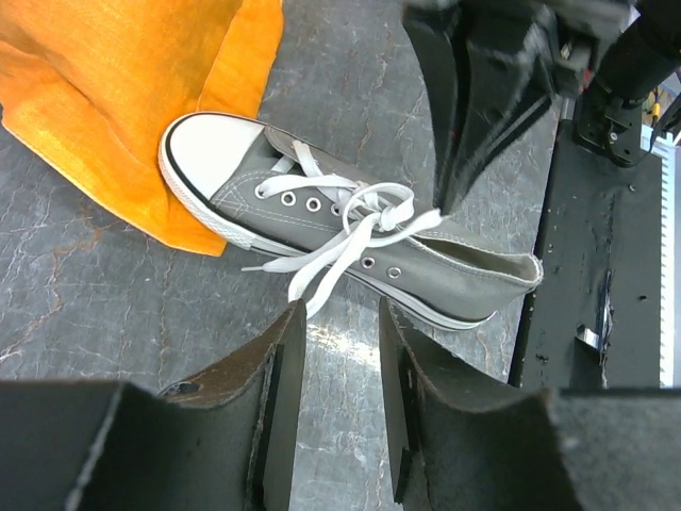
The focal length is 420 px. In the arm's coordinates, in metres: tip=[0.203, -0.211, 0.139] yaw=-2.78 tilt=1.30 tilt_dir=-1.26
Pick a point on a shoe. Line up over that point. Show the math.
Shoe: at (261, 186)
Going straight down, the gripper lands at: (306, 368)
Offset right in the image ≈ -0.036 m
Offset up in the image ≈ 0.097 m
Image right, in the arm's axes = (cos(yaw), sin(yaw)) = (cos(-2.78), sin(-2.78)) = (-0.935, -0.354)
Image up, in the arm's axes = (-sin(yaw), cos(yaw)) = (0.354, -0.935)
Move = offset right × image right + offset up × image up = -0.036 × (-0.935, -0.354) + 0.097 × (0.354, -0.935) = (0.068, -0.078) m
Target = tip + move = (0.203, -0.211) + (0.068, -0.078) = (0.271, -0.289) m
Distance to move = √(0.068² + (-0.078)²) = 0.103 m
Lined up to begin with (within 0.02 m)? 0.103 ≥ 0.02, so no
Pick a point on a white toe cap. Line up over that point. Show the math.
White toe cap: at (209, 144)
Going straight down, the gripper lands at: (306, 368)
Offset right in the image ≈ -0.071 m
Offset up in the image ≈ 0.128 m
Image right, in the arm's axes = (cos(yaw), sin(yaw)) = (cos(-2.78), sin(-2.78)) = (-0.935, -0.354)
Image up, in the arm's axes = (-sin(yaw), cos(yaw)) = (0.354, -0.935)
Move = offset right × image right + offset up × image up = -0.071 × (-0.935, -0.354) + 0.128 × (0.354, -0.935) = (0.112, -0.095) m
Target = tip + move = (0.203, -0.211) + (0.112, -0.095) = (0.315, -0.306) m
Distance to move = √(0.112² + (-0.095)²) = 0.147 m
Lined up to begin with (within 0.02 m)? 0.147 ≥ 0.02, so no
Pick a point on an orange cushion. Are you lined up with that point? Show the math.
Orange cushion: at (98, 73)
Going straight down, the gripper lands at: (306, 368)
Offset right in the image ≈ -0.128 m
Offset up in the image ≈ 0.140 m
Image right, in the arm's axes = (cos(yaw), sin(yaw)) = (cos(-2.78), sin(-2.78)) = (-0.935, -0.354)
Image up, in the arm's axes = (-sin(yaw), cos(yaw)) = (0.354, -0.935)
Move = offset right × image right + offset up × image up = -0.128 × (-0.935, -0.354) + 0.140 × (0.354, -0.935) = (0.169, -0.086) m
Target = tip + move = (0.203, -0.211) + (0.169, -0.086) = (0.372, -0.297) m
Distance to move = √(0.169² + (-0.086)²) = 0.190 m
Lined up (within 0.02 m)? 0.190 ≥ 0.02, so no
